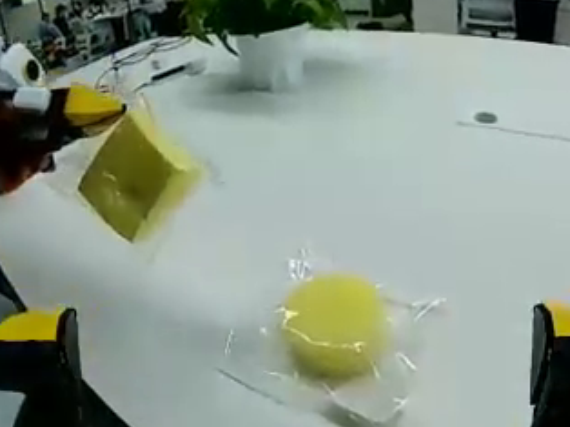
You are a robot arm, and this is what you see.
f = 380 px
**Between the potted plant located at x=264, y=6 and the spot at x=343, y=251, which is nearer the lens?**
The spot at x=343, y=251

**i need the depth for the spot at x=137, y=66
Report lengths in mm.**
About 1243 mm

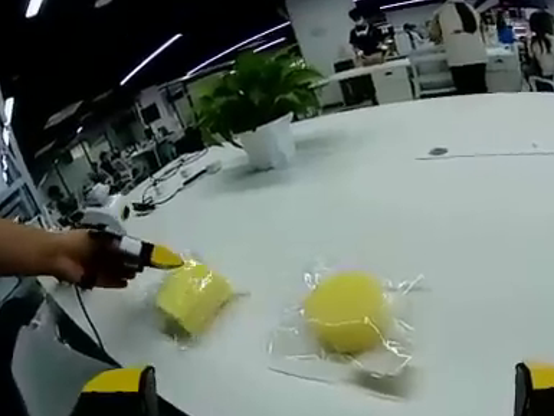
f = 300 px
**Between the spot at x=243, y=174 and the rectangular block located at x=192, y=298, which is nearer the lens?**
The rectangular block located at x=192, y=298

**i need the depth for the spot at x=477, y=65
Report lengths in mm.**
About 2027 mm

